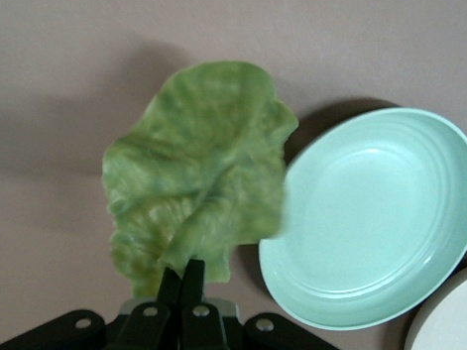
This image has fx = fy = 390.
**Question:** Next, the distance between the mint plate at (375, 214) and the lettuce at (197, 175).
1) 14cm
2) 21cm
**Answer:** 2

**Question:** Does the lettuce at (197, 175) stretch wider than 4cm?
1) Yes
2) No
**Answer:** 1

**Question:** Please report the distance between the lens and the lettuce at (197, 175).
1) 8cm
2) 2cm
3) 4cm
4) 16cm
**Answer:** 4

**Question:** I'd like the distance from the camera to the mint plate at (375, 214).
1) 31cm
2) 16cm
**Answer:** 1

